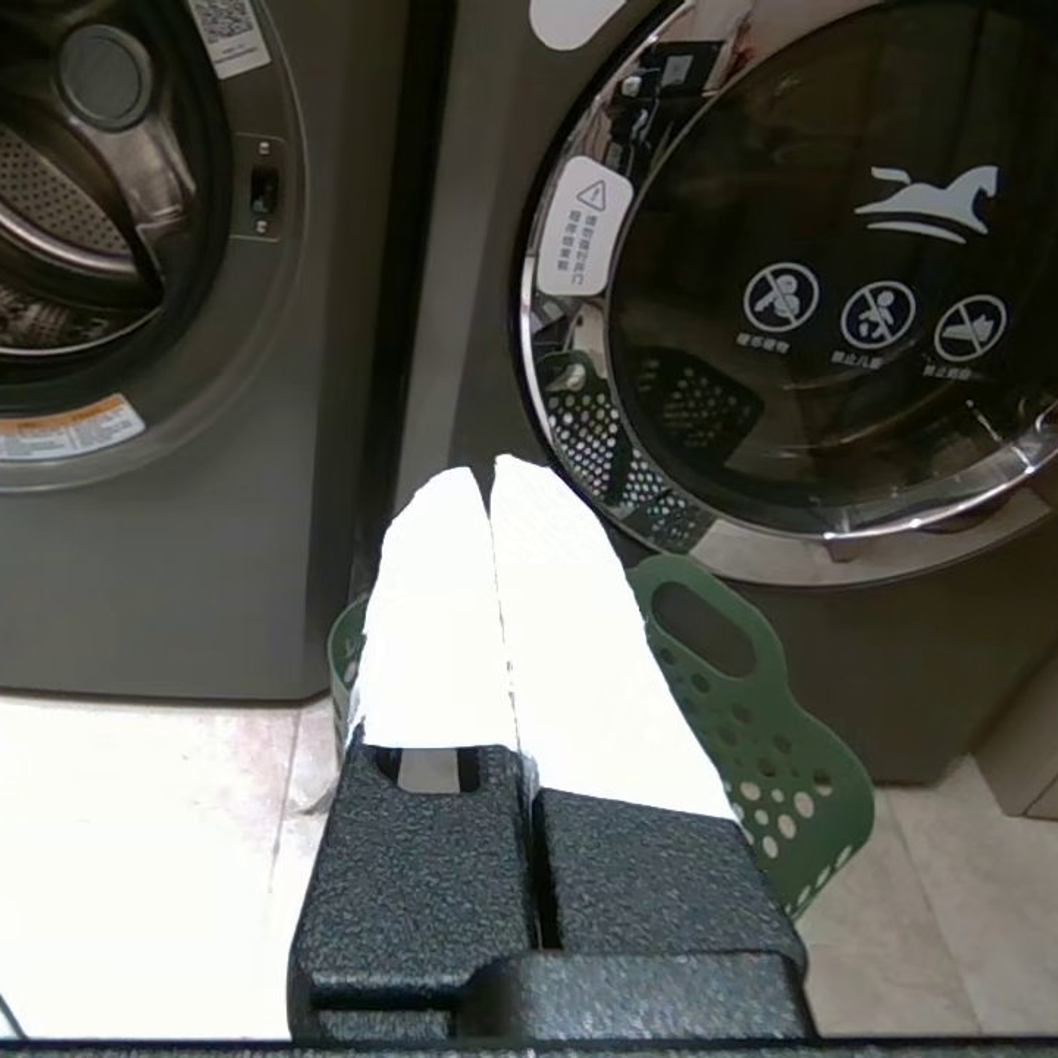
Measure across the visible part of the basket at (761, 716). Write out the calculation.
Actual size ≈ 26.1 cm
Edges: (681, 558), (838, 869)
Apparent size = √((838 - 681)² + (869 - 558)²) = 348 px
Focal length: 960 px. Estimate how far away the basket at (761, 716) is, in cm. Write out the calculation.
Distance = focal length × actual size / apparent size = 960 × 26.1 / 348 = 72.0 cm
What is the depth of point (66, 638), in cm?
99.4
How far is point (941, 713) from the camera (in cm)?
100.9
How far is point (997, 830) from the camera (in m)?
1.083
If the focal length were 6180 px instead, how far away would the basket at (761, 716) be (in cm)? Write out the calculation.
Distance = focal length × actual size / apparent size = 6180 × 26.1 / 348 = 463.5 cm
